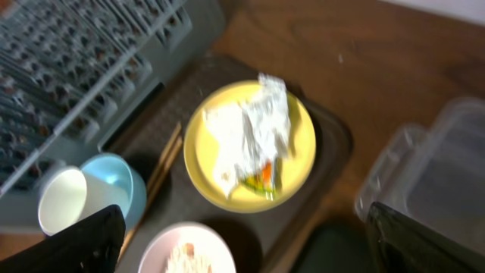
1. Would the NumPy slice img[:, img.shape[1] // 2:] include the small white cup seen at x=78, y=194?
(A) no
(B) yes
A
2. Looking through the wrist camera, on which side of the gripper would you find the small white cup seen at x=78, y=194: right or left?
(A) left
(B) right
A
